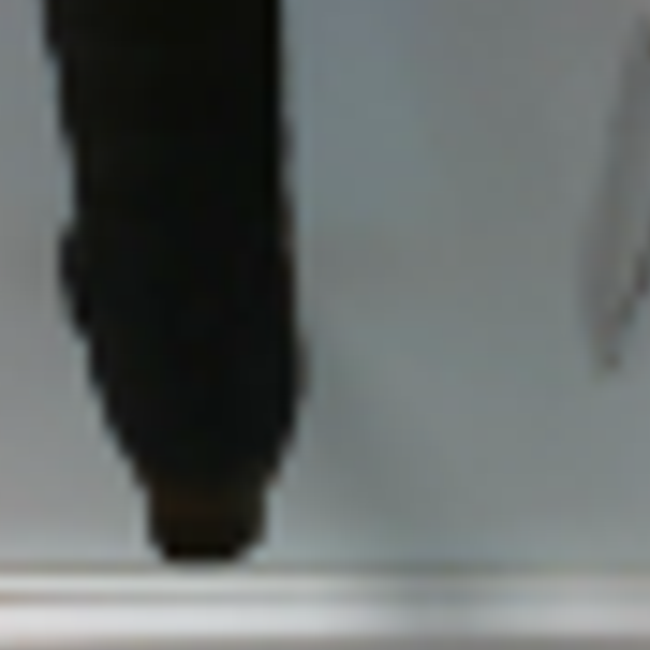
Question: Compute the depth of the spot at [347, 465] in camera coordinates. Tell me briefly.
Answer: About 410 mm.

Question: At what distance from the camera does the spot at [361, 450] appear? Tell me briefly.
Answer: Roughly 405 mm from the viewpoint.

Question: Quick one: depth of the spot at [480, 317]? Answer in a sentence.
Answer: It's roughly 373 mm from the lens.

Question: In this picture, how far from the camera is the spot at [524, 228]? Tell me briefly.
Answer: Looks like 353 mm.

